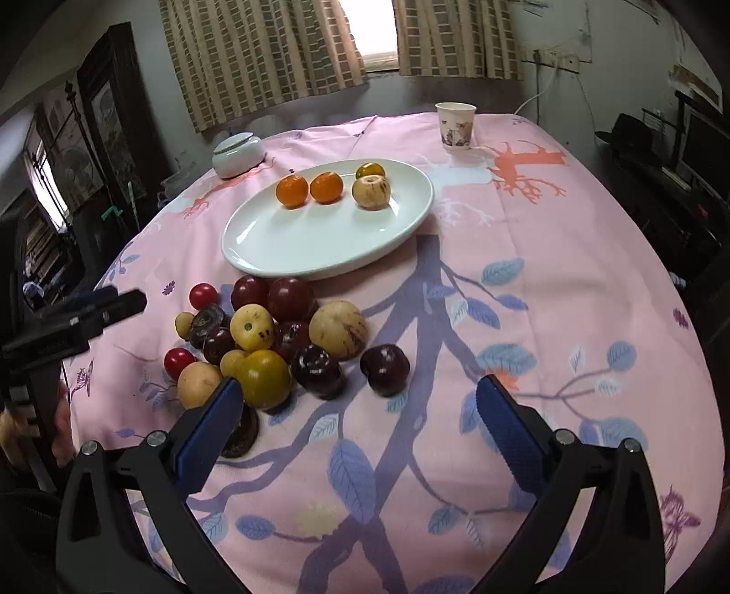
the spot at pixel (x=364, y=60)-the spot at pixel (x=398, y=258) closer to camera = the spot at pixel (x=398, y=258)
the spot at pixel (x=202, y=156)-the spot at pixel (x=256, y=372) closer to camera = the spot at pixel (x=256, y=372)
the spot at pixel (x=268, y=468)-the spot at pixel (x=551, y=443) closer to camera = the spot at pixel (x=551, y=443)
depth reading for the spot at pixel (x=192, y=436) = 6.6 cm
